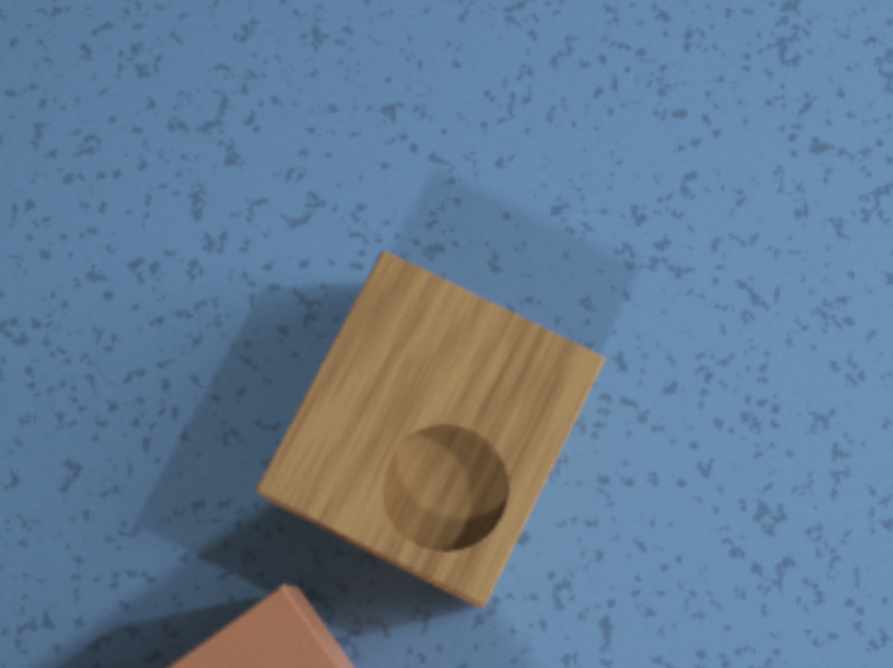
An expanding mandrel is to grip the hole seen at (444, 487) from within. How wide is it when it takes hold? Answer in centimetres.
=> 3 cm
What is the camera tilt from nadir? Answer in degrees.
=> 14°
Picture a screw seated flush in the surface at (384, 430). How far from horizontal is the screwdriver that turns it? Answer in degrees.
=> 89°
